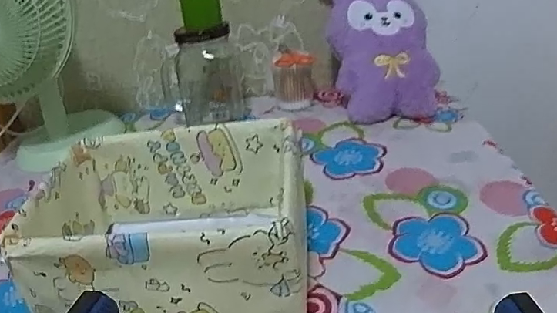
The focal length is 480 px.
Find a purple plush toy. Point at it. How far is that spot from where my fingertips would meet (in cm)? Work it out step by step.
Where the fingertips would meet: at (309, 295), depth ≈ 12.9 cm
Purple plush toy: at (375, 31), depth ≈ 59.3 cm
Ahead = object depth - fingertip depth = 59.3 - 12.9 = 46.4 cm
Right of the fingertips ≈ 8.9 cm
Down from the fingertips ≈ -20.9 cm
Total distance = sqrt(ahead^2 + right^2 + down^2) = sqrt(46.4^2 + 8.9^2 + (-20.9)^2) = 51.7 cm
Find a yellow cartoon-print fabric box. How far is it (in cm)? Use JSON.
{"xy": [165, 233], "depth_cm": 25.5}
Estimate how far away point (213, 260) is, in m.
0.26
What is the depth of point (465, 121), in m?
0.59
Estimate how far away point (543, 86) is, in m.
0.76
